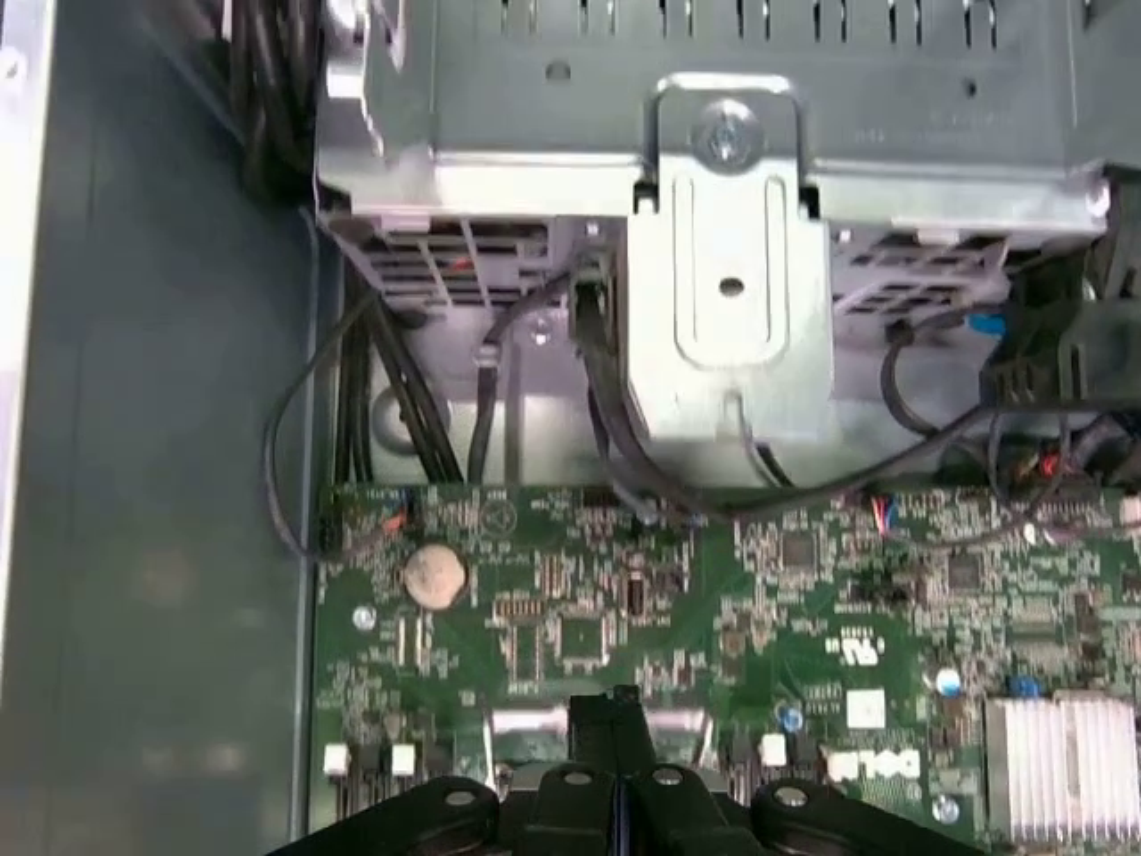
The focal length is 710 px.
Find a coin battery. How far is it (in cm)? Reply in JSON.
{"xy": [432, 571], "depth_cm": 23.1}
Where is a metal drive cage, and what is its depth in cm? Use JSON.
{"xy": [731, 268], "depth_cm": 16.4}
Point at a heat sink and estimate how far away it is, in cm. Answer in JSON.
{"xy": [1061, 758], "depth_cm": 22.9}
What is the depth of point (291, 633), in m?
0.22
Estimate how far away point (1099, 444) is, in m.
0.25
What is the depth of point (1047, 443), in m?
0.24
